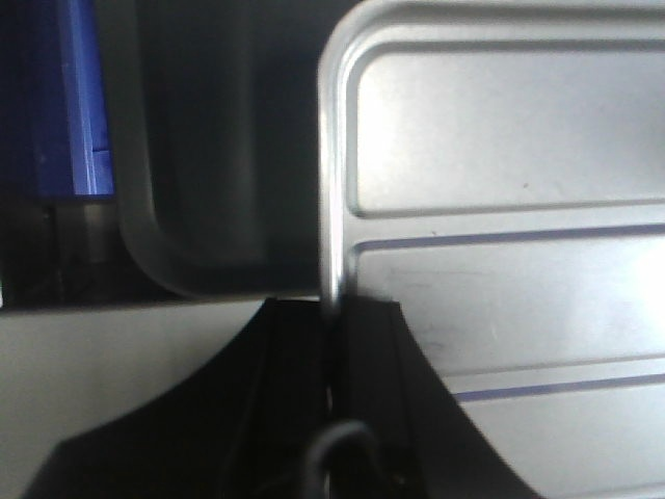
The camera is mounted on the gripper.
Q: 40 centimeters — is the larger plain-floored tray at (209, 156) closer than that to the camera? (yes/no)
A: Yes.
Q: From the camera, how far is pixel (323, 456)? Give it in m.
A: Along the camera's viewing axis, pixel (323, 456) is 0.071 meters out.
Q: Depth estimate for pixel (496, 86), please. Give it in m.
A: Along the camera's viewing axis, pixel (496, 86) is 0.131 meters out.
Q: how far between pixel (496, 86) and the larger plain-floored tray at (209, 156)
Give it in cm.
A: Taking depth into account, pixel (496, 86) and the larger plain-floored tray at (209, 156) are 12.0 centimeters apart.
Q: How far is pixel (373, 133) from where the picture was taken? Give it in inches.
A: Pixel (373, 133) is at a depth of 5.1 inches.
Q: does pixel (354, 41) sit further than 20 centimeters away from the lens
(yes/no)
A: No.
